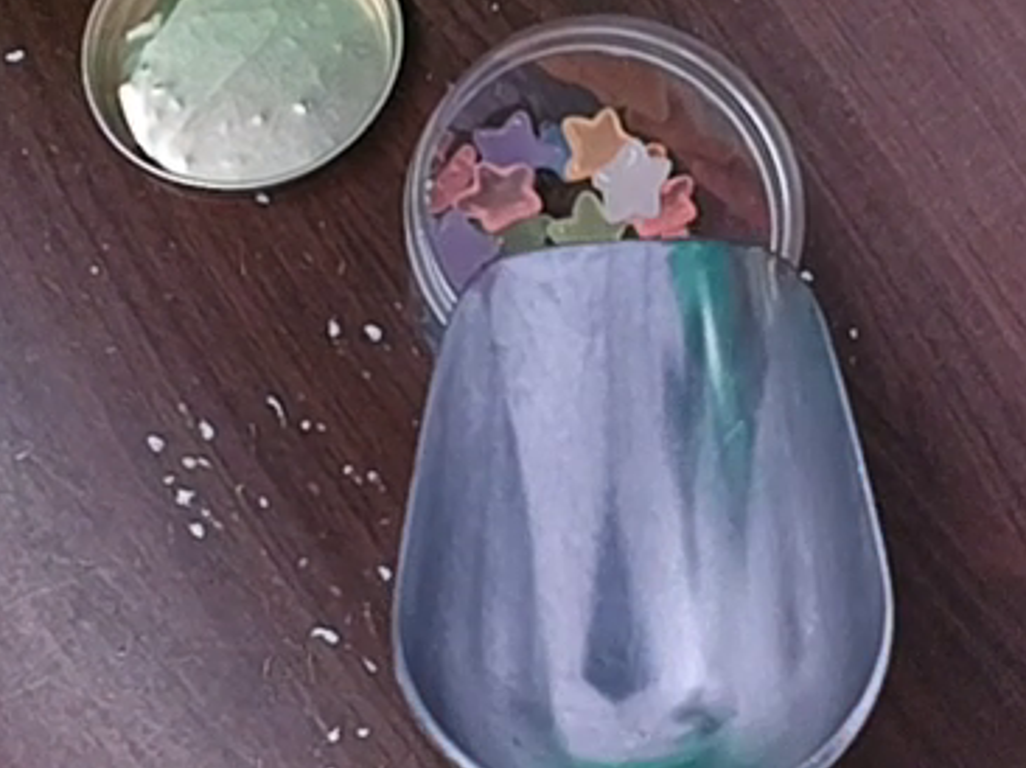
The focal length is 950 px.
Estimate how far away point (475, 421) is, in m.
0.118
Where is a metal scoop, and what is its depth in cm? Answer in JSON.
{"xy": [646, 612], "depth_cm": 9.8}
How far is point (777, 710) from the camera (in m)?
0.095
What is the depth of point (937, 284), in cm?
28.3
